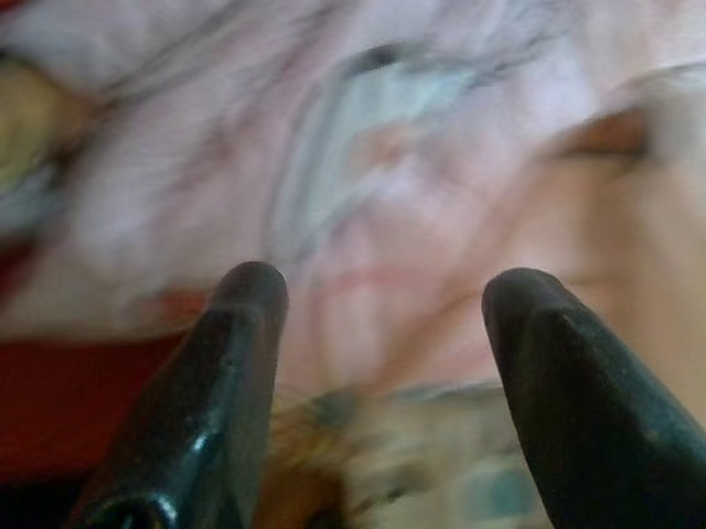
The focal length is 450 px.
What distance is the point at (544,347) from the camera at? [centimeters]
The depth of the point at (544,347) is 7.4 cm.
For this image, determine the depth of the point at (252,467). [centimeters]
Measured from the camera, the point at (252,467) is 7.1 cm away.
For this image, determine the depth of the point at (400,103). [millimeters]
From the lens, the point at (400,103) is about 251 mm away.
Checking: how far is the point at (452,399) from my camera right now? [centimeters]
The distance from the camera to the point at (452,399) is 22.7 cm.
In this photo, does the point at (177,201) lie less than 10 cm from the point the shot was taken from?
Nope.
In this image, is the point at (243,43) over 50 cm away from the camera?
Nope.
